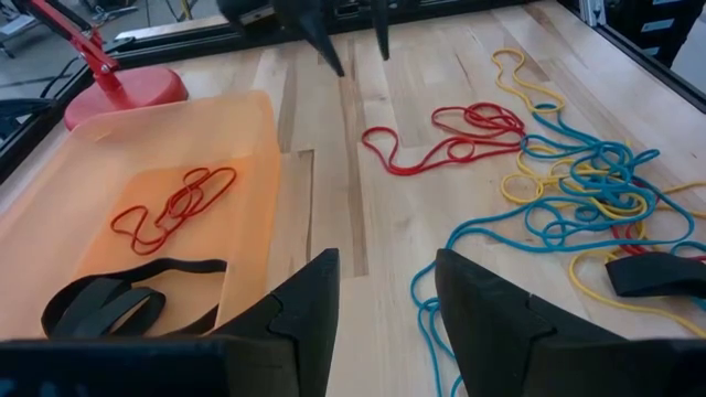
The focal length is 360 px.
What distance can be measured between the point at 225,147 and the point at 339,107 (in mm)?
133

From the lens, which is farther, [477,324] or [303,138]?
[303,138]

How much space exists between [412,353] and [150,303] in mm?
183

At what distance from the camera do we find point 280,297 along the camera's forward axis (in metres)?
0.07

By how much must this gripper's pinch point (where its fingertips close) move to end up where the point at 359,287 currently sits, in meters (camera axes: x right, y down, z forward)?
(-0.008, 0.040, 0.139)

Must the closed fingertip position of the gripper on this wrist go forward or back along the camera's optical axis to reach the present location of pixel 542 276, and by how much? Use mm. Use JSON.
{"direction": "forward", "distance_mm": 125}

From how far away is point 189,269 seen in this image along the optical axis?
0.27 metres

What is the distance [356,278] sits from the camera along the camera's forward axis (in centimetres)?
25.4

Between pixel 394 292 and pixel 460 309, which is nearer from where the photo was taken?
pixel 460 309

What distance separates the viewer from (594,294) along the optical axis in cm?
22.1

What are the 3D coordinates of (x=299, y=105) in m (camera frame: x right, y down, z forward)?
(-0.067, -0.115, 0.424)

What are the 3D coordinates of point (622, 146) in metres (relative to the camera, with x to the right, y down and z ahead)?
(0.219, -0.046, 0.290)

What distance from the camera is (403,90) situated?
413 millimetres

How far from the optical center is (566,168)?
296mm

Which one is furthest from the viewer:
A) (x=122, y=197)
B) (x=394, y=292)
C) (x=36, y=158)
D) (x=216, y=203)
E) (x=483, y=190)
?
(x=36, y=158)

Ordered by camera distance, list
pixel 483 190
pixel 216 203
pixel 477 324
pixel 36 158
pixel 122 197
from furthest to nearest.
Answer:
1. pixel 36 158
2. pixel 122 197
3. pixel 216 203
4. pixel 483 190
5. pixel 477 324

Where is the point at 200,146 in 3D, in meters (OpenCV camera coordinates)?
(-0.158, -0.057, 0.362)

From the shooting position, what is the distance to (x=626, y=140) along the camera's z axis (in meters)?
0.31

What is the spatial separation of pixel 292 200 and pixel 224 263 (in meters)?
0.08

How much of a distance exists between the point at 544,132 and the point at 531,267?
153mm

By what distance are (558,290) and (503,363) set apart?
191 millimetres

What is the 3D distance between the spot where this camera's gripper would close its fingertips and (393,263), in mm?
152

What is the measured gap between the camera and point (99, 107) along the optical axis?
0.43 m

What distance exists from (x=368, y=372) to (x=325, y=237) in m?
0.11

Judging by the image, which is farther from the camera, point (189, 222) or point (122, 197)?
point (122, 197)

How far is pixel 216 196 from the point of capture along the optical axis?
33.0cm

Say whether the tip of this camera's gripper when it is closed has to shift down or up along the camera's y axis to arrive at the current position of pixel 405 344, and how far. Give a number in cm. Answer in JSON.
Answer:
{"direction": "down", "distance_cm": 6.8}
